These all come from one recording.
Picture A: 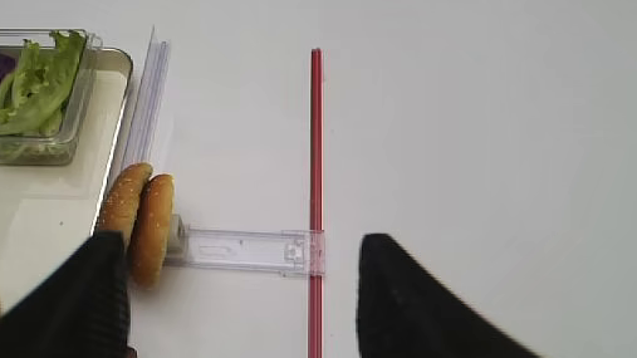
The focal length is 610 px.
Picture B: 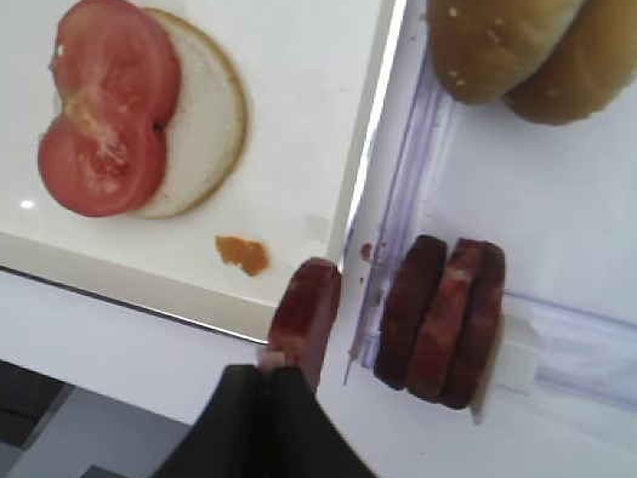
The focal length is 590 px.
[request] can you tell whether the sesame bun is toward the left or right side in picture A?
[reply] left
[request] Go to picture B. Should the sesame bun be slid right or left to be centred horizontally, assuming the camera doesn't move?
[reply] left
